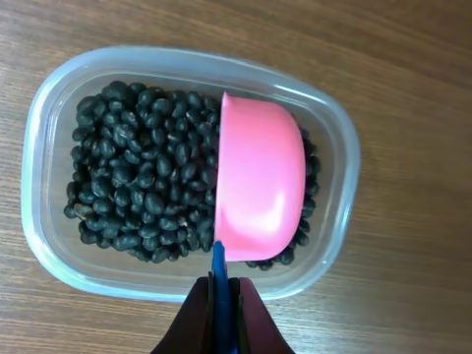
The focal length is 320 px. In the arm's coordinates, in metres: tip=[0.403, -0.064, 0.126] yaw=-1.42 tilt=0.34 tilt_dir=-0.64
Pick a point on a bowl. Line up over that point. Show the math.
Bowl: pixel (106, 273)
Going straight down, the gripper lands at: (187, 210)
Offset right in the image ≈ -0.042 m
Offset up in the image ≈ -0.025 m
Image right, in the arm's axes = (cos(yaw), sin(yaw)) = (cos(-1.42), sin(-1.42)) = (0.150, -0.989)
Image up, in the arm's axes = (-sin(yaw), cos(yaw)) = (0.989, 0.150)
Move = offset right * image right + offset up * image up = -0.042 * (0.150, -0.989) + (-0.025) * (0.989, 0.150) = (-0.031, 0.038) m
Goal = tip + move = (0.403, -0.064) + (-0.031, 0.038) = (0.372, -0.026) m
Length of the move = sqrt((-0.031)^2 + 0.038^2) = 0.049 m
Lined up to begin with (within 0.02 m)? 0.049 >= 0.02, so no
